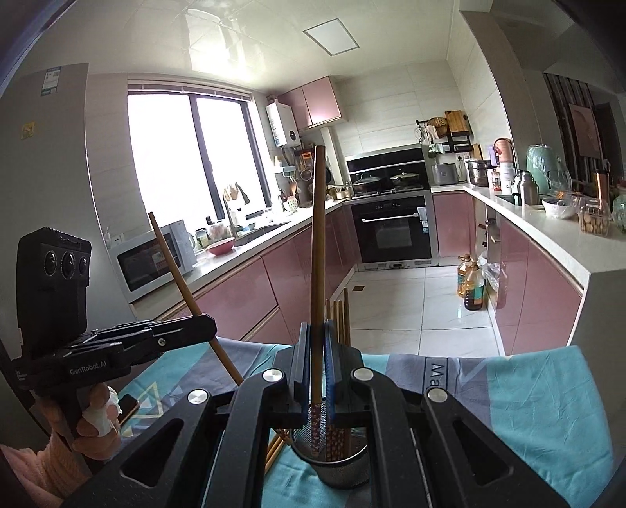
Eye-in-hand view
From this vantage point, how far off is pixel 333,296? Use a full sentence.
Measured from the camera, pixel 333,296 is 6.9ft away.
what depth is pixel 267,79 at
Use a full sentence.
The distance between the lens and pixel 267,79 is 6.1ft.
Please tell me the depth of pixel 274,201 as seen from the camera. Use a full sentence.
The estimated depth of pixel 274,201 from the camera is 8.0ft.
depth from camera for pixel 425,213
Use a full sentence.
Pixel 425,213 appears at a camera distance of 6.8ft.
